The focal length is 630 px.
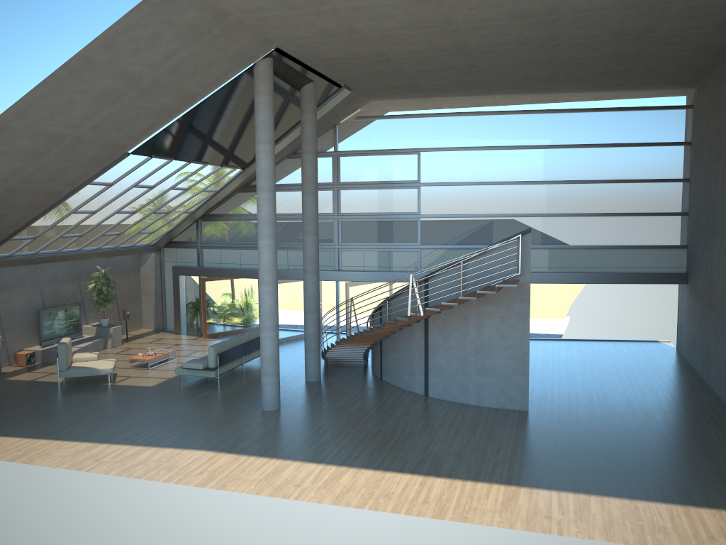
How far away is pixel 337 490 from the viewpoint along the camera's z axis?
898cm

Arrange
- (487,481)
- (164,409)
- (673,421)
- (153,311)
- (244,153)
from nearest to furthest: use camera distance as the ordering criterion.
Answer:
(487,481), (673,421), (164,409), (244,153), (153,311)

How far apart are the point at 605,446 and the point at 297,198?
11511 mm

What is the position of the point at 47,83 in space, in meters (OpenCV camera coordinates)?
(-4.72, -2.83, 9.42)

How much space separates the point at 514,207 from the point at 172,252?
37.1 feet

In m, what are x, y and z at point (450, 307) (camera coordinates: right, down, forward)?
(1.78, 0.71, 12.78)

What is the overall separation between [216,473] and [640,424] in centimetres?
769

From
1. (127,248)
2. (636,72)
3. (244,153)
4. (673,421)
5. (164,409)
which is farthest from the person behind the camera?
(127,248)

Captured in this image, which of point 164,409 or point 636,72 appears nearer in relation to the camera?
point 164,409

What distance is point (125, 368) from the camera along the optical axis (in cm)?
1632

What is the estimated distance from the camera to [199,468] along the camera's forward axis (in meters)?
9.83

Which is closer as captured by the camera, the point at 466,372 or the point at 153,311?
the point at 466,372

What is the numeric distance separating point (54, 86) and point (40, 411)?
676 centimetres

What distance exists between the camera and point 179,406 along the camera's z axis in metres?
13.0

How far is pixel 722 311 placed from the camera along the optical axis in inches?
524

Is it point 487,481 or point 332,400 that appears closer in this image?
point 487,481

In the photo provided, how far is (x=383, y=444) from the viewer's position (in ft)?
35.3

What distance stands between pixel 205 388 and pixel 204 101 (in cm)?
633

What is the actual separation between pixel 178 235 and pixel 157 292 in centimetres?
222

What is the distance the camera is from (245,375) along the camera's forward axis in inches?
612

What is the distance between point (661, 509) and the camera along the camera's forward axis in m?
8.33

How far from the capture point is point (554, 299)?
28755 millimetres

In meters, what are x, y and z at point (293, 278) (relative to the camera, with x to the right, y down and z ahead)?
(-2.07, 0.18, 18.87)
